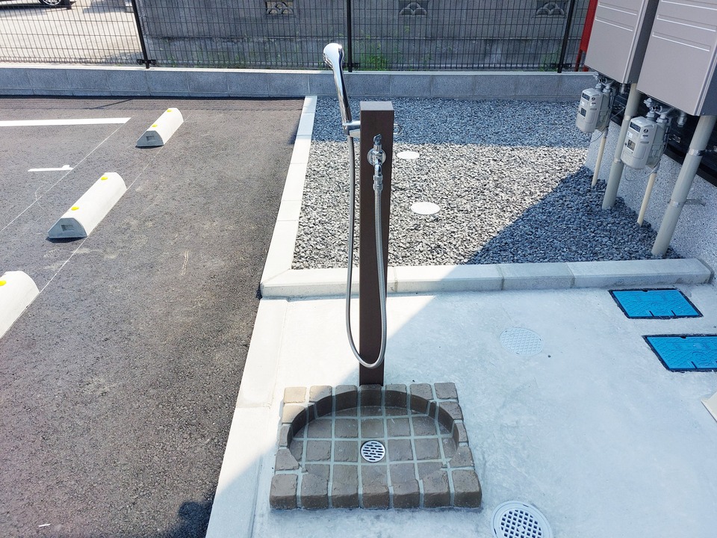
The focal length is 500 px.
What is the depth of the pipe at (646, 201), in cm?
255.7
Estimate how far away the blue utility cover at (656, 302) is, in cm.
212.2
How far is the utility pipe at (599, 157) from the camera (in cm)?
298.9
